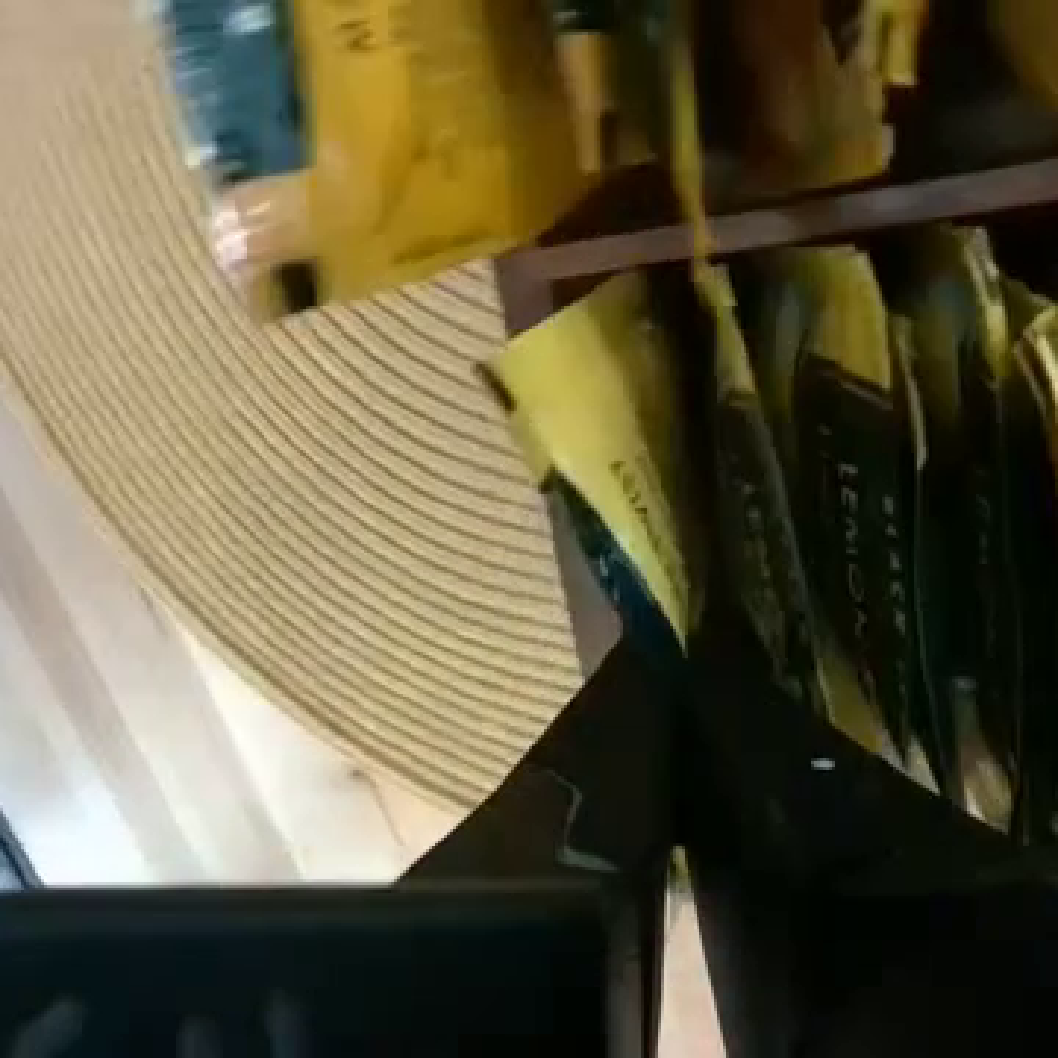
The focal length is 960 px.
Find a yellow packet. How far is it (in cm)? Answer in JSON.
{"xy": [583, 371], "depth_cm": 9.4}
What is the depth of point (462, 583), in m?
0.208
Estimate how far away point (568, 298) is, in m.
0.101
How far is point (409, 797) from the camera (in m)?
0.244
